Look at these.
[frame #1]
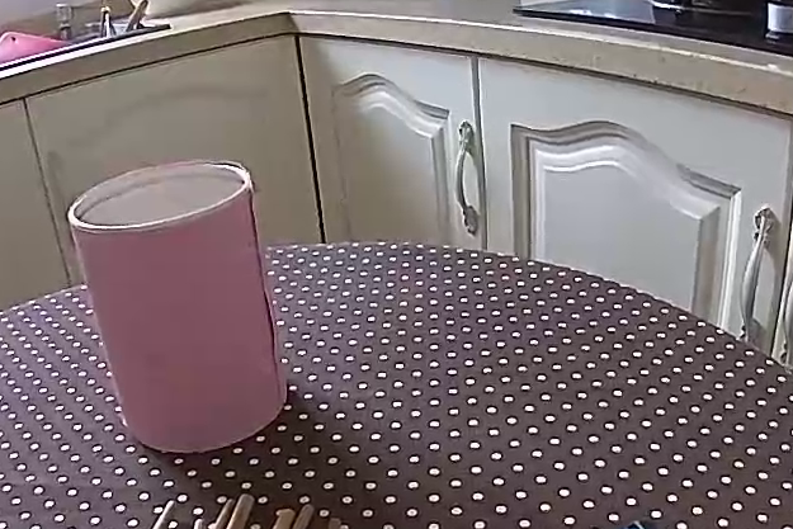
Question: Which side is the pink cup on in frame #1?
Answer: left

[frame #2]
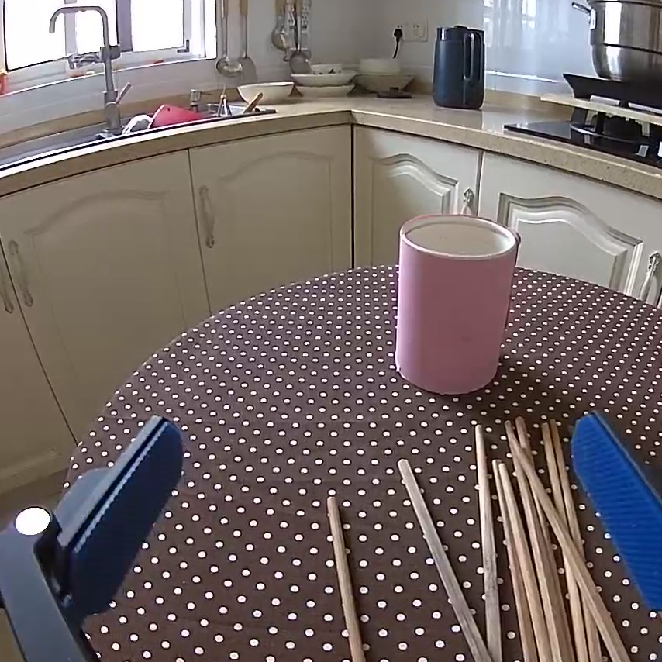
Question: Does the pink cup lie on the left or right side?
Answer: right

